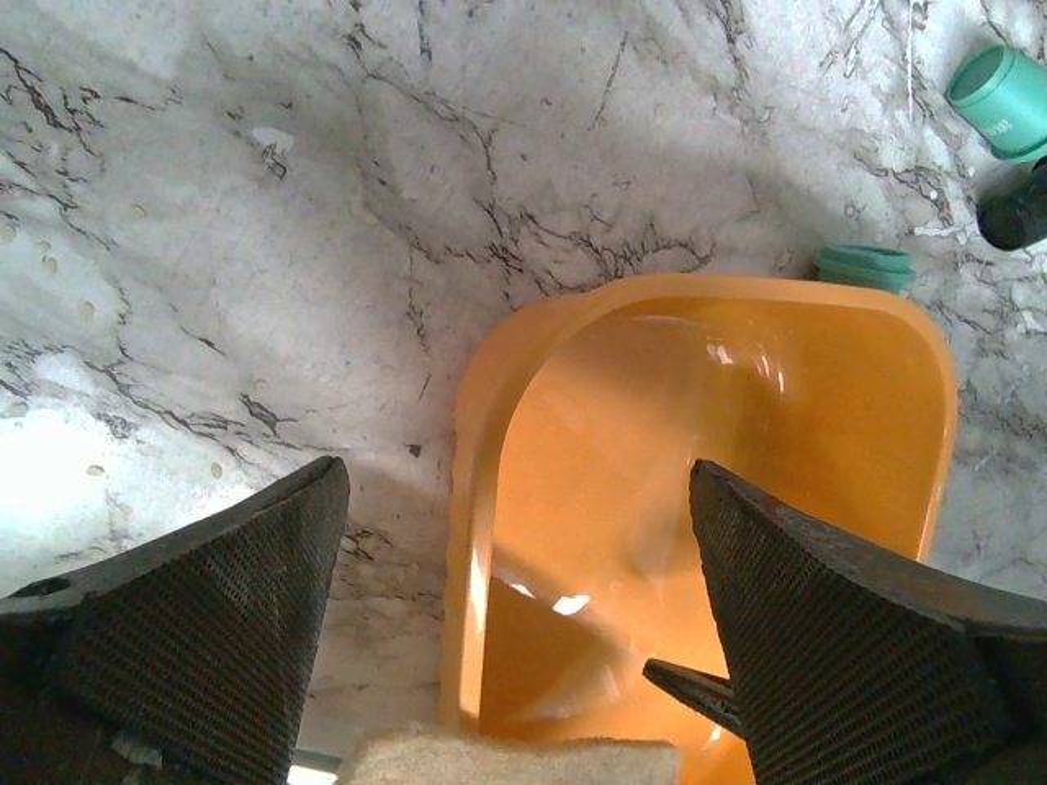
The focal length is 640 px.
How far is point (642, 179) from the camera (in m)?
0.23
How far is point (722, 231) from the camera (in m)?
0.24
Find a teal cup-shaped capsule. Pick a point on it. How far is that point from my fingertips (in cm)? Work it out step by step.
Where the fingertips would meet: pixel (496, 472), depth ≈ 15.0 cm
Teal cup-shaped capsule: pixel (998, 89), depth ≈ 24.5 cm
Ahead = object depth - fingertip depth = 24.5 - 15.0 = 9.5 cm
Right of the fingertips ≈ 19.0 cm
Down from the fingertips ≈ -13.6 cm
Distance = √(ahead² + right² + down²) = √(9.5² + 19.0² + (-13.6)²) = 25.2 cm
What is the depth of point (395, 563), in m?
0.22
